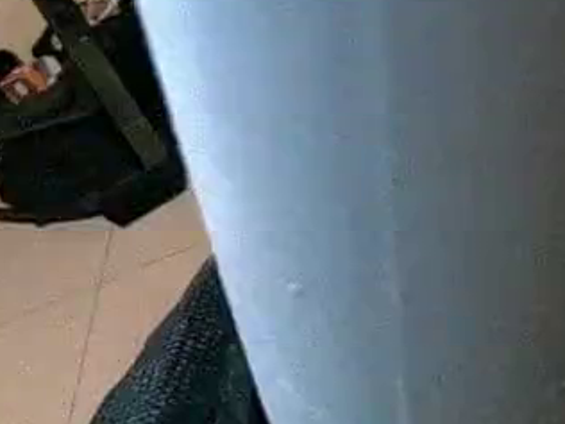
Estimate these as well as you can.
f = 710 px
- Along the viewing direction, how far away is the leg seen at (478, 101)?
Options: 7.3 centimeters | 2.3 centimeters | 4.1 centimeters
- 4.1 centimeters
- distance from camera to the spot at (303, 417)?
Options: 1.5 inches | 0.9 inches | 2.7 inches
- 2.7 inches
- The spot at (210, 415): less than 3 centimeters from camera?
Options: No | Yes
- No
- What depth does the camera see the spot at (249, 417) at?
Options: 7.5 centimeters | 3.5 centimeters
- 7.5 centimeters
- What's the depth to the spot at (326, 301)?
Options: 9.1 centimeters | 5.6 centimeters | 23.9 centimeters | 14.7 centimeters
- 5.6 centimeters
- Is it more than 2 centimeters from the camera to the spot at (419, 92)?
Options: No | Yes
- Yes
